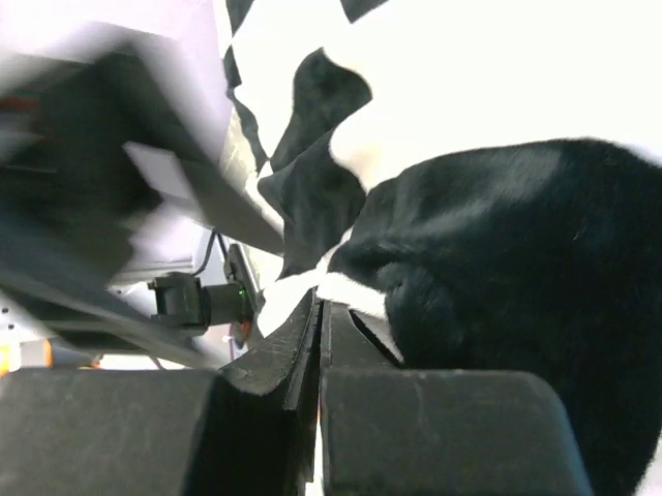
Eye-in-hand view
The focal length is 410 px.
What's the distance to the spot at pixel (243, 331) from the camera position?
Roughly 634 millimetres.
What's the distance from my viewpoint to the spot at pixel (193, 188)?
190 millimetres.
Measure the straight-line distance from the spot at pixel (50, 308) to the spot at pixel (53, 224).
Around 39 millimetres.
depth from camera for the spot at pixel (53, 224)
The camera is 183 millimetres from the spot at pixel (53, 224).
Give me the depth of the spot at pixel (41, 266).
Estimated at 151 millimetres.
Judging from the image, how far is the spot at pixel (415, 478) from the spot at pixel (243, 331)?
Roughly 635 millimetres.
